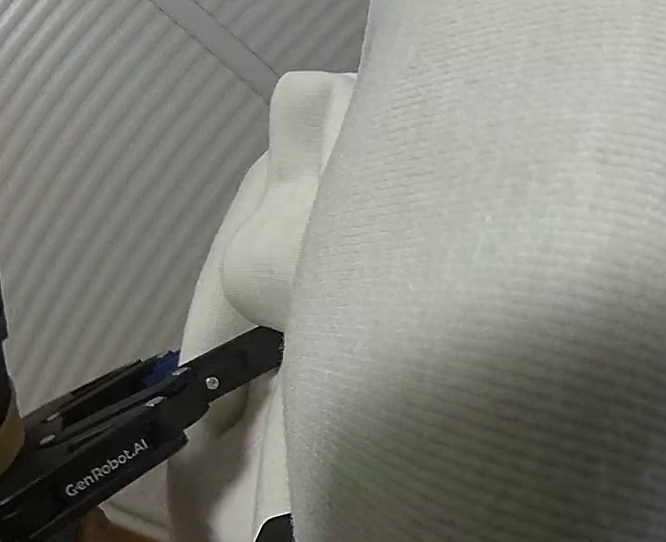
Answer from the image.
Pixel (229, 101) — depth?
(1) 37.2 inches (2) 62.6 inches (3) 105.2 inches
(1)
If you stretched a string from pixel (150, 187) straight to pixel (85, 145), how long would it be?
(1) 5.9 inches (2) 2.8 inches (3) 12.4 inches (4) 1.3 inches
(1)
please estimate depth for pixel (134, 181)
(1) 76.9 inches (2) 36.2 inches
(2)
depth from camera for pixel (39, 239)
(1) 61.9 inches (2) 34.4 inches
(2)
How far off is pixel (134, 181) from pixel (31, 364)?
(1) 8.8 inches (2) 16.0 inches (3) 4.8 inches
(2)
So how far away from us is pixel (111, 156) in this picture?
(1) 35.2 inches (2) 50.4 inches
(1)
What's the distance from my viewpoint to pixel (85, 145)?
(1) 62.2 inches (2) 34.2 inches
(2)
